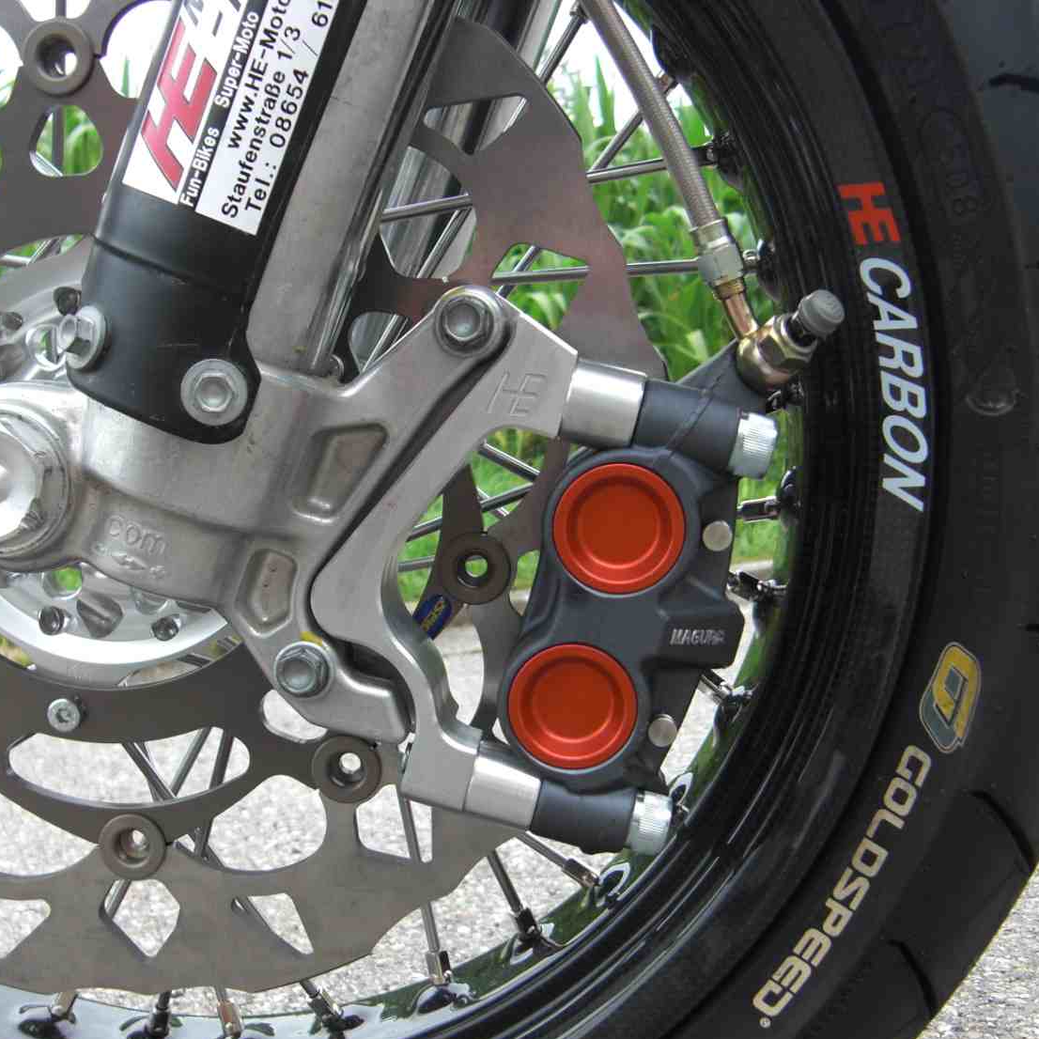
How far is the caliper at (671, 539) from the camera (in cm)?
38.4
